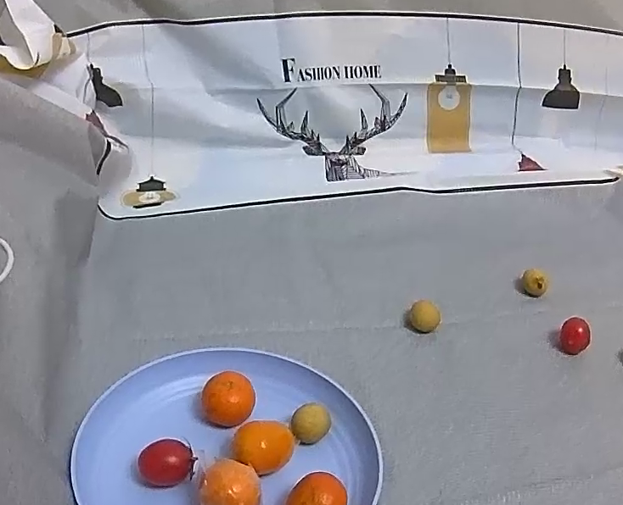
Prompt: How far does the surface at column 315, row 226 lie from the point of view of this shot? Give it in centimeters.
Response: Approx. 66.9 cm

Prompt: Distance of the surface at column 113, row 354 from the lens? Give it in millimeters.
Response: Approx. 479 mm

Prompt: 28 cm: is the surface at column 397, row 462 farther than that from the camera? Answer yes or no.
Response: Yes

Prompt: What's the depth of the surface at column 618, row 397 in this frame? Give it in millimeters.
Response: Approx. 493 mm

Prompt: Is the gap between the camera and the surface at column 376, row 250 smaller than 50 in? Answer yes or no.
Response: Yes

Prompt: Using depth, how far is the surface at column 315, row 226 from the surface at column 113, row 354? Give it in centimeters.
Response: Approx. 27.1 cm

